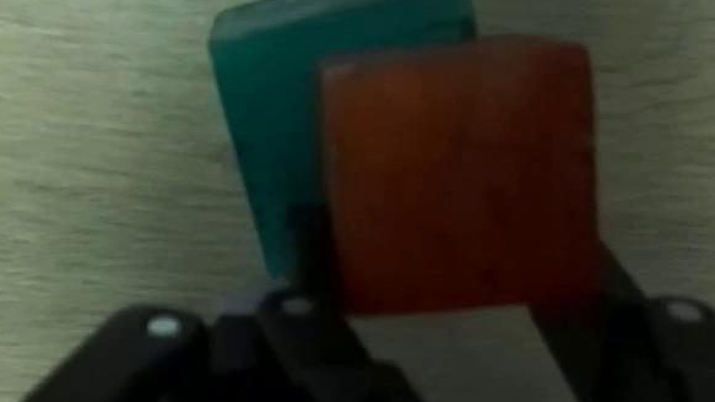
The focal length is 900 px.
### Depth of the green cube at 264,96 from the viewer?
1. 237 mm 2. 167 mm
2.

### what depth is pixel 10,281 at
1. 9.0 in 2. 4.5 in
1.

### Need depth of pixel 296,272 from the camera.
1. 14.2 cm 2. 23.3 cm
1.

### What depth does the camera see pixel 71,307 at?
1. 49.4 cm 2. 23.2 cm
2.

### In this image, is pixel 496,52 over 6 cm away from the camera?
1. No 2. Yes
2.

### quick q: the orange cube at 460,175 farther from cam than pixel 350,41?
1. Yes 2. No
2.

